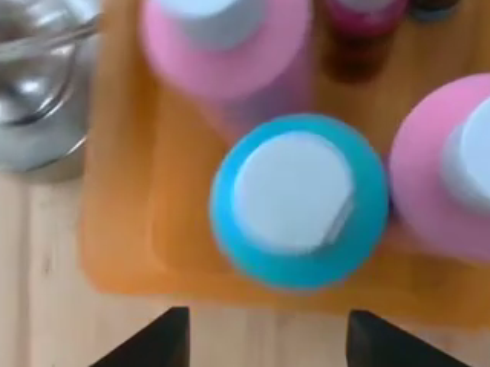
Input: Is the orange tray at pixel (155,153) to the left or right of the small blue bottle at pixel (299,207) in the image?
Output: left
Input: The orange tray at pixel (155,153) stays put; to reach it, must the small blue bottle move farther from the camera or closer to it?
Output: farther
